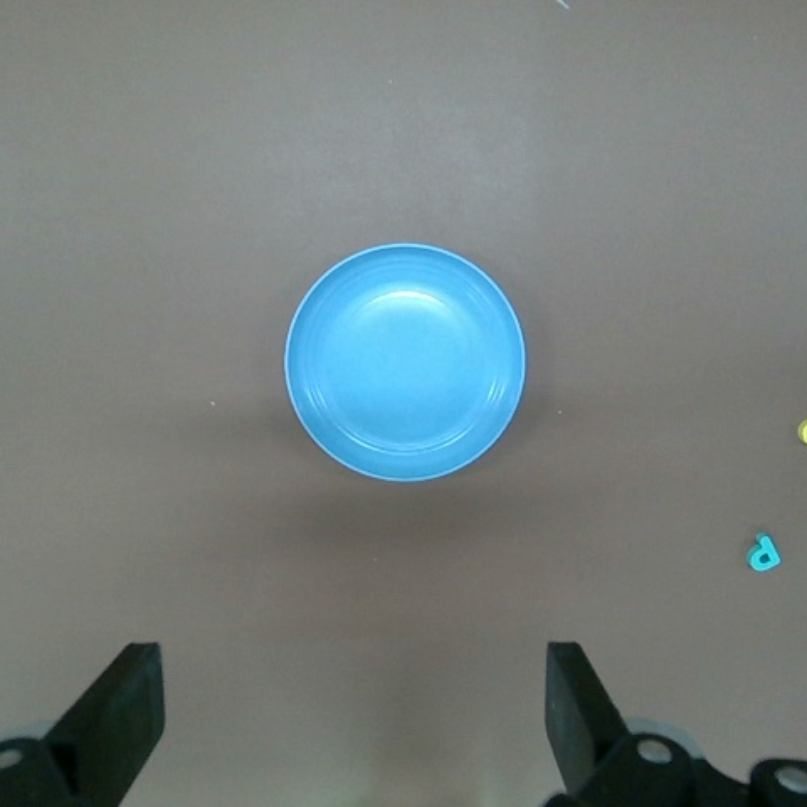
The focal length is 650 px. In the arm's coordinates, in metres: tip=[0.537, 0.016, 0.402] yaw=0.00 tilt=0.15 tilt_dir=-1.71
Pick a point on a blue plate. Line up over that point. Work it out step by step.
Blue plate: pixel (404, 362)
Spot straight below the gripper: (393, 371)
Error right in the picture ≈ 0.009 m
Error up in the picture ≈ 0.008 m
Picture right, in the arm's axes = (cos(yaw), sin(yaw)) = (cos(0.00), sin(0.00)) = (1.000, 0.000)
Picture up, in the arm's axes = (-sin(yaw), cos(yaw)) = (0.000, 1.000)
Move = error right · picture right + error up · picture up = 0.009 · (1.000, 0.000) + 0.008 · (0.000, 1.000) = (0.009, 0.008) m
New position = tip + move = (0.537, 0.016) + (0.009, 0.008) = (0.546, 0.024) m
Length of the move = √(0.009² + 0.008²) = 0.012 m
Lined up to begin with (within 0.02 m)? 0.012 < 0.02, so yes
